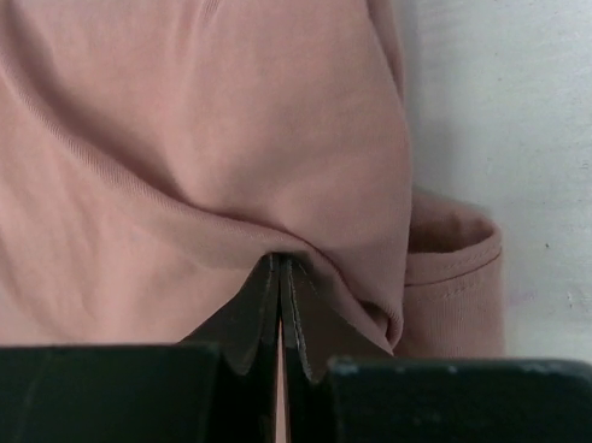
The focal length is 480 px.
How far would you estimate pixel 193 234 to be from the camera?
0.148m

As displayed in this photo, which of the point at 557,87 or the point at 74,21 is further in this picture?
the point at 74,21

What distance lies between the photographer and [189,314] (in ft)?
0.544

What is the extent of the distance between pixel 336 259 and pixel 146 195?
0.065 metres

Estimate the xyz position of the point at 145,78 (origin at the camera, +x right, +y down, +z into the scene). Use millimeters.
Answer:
(-48, -46, 149)

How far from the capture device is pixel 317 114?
0.414 ft

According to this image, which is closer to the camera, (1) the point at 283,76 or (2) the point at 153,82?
(1) the point at 283,76

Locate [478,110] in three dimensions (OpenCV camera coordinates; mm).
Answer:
(48, -30, 126)

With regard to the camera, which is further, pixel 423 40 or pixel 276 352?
pixel 423 40

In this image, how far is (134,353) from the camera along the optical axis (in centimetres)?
3.4

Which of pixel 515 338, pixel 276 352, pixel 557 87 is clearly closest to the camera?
pixel 276 352

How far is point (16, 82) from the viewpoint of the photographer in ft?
0.515

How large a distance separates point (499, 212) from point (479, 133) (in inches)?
0.92

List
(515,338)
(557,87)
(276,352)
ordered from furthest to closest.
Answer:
(515,338) > (557,87) > (276,352)

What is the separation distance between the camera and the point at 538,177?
12.6 centimetres

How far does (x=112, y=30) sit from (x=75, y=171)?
51mm

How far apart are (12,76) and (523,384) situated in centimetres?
17.8

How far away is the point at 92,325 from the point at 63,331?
0.019 meters

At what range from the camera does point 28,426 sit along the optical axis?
0.031 meters

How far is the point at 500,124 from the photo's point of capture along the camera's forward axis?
0.409ft

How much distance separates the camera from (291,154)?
0.132m

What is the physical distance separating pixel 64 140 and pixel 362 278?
0.108m

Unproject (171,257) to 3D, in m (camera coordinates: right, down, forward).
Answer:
(-0.042, 0.012, 0.159)
